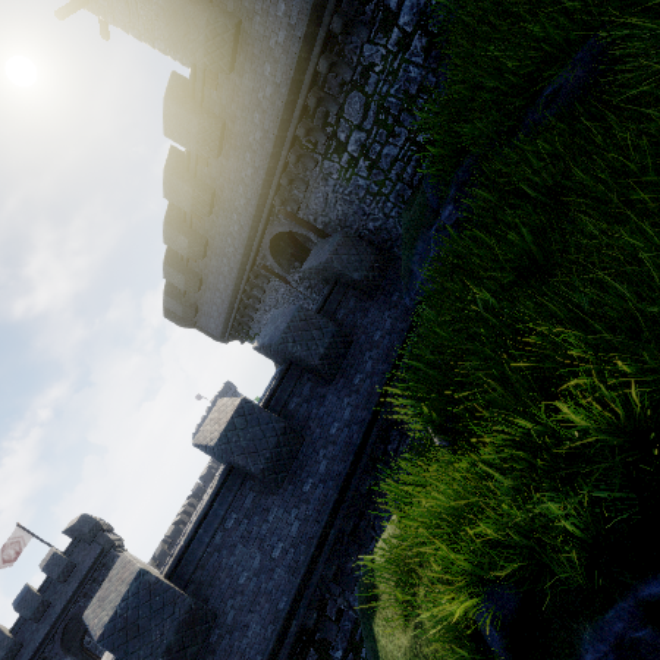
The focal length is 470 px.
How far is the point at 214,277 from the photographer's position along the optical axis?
66.0ft

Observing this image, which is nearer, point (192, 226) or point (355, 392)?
point (355, 392)

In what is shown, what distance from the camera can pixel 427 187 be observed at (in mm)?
8912

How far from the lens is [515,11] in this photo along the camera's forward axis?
609 cm

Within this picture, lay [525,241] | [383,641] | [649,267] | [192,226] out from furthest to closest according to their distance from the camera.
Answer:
[192,226] > [383,641] > [525,241] > [649,267]

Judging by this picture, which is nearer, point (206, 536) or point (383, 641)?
point (383, 641)

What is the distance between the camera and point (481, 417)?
5559 millimetres

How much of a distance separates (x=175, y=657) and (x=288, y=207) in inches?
472

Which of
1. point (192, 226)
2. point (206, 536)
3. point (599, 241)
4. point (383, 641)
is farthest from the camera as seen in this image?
point (192, 226)

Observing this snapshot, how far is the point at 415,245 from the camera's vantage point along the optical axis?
9891mm

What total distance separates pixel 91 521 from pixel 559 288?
3839 centimetres

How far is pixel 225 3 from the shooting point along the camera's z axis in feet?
32.2

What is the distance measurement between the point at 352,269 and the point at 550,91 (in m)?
7.92

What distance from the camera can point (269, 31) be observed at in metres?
9.97

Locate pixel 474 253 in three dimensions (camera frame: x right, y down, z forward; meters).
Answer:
(1.80, -1.00, 6.10)

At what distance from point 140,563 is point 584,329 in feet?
30.1

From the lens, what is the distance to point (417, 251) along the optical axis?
9913 mm

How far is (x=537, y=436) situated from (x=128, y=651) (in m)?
8.41

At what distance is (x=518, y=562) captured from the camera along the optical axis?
4.63 meters

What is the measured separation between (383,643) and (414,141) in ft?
32.9

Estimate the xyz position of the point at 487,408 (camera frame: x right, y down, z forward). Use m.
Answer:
(1.75, 0.86, 5.62)

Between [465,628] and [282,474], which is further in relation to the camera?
[282,474]

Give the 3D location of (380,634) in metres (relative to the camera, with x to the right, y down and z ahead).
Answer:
(0.65, 4.13, 6.91)
